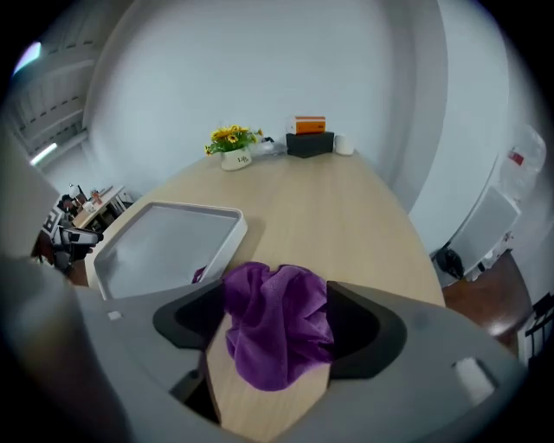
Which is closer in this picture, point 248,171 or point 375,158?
point 248,171

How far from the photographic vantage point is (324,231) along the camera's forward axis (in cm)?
21.2

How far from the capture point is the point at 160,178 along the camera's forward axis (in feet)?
4.20

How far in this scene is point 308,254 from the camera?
182mm

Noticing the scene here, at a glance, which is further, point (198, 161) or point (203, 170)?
point (198, 161)

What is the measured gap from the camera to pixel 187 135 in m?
0.84

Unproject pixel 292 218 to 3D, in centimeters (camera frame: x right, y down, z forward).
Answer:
(2.9, 0.1, 24.6)

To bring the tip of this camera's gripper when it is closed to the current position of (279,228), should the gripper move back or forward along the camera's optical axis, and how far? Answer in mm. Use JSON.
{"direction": "forward", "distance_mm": 122}

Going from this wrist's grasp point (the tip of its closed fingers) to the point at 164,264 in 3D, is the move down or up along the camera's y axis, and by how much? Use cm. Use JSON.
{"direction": "down", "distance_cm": 2.5}

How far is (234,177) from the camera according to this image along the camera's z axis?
437 mm

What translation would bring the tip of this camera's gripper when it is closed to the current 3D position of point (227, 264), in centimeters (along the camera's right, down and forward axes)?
(-6.5, 1.4, 6.9)

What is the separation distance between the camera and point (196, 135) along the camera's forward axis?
82.4cm

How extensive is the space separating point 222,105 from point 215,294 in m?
1.01

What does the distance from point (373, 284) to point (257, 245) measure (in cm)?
17.5

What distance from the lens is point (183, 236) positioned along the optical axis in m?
0.22

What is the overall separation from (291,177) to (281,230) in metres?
0.22

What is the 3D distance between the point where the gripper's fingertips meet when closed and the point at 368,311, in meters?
0.08

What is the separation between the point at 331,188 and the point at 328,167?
0.524 ft

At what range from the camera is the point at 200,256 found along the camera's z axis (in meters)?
0.18

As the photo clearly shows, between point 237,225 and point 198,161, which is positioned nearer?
point 237,225

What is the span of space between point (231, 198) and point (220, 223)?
11.4cm

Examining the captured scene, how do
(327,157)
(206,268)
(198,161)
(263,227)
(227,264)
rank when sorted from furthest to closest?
(198,161), (327,157), (263,227), (227,264), (206,268)

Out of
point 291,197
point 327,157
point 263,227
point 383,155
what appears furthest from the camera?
point 383,155

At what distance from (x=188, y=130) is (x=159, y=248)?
1.09 m

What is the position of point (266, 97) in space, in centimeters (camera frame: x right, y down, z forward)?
(-5.9, -68.1, 57.6)

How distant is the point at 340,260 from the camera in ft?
0.55

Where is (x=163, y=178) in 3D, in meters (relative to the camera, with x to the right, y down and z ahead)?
(-1.396, -0.486, 1.265)
